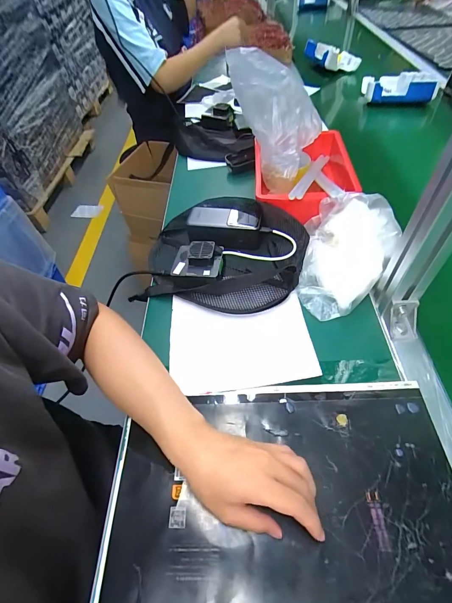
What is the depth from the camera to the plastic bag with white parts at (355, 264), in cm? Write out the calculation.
Opposite edges: (379, 194), (314, 317)
Physical size across the line of sight ≈ 20.9 cm
Apparent size = √((379 - 314)² + (317 - 194)²) = 139 px
Focal length ≈ 310 px
Depth = focal length · physical size / apparent size = 310 · 20.9 / 139 = 46.6 cm
